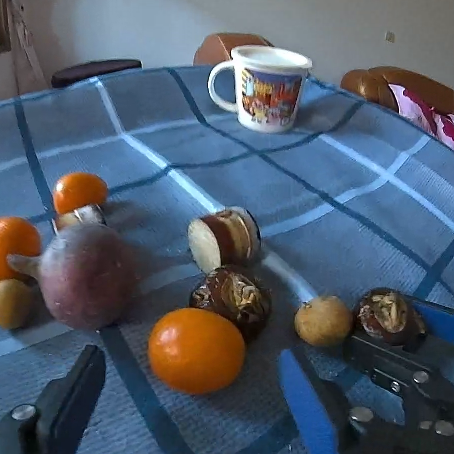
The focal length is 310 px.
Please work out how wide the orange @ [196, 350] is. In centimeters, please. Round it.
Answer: roughly 4 cm
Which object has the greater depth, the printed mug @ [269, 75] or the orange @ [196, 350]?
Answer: the printed mug
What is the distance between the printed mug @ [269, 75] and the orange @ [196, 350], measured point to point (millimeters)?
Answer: roughly 309 mm
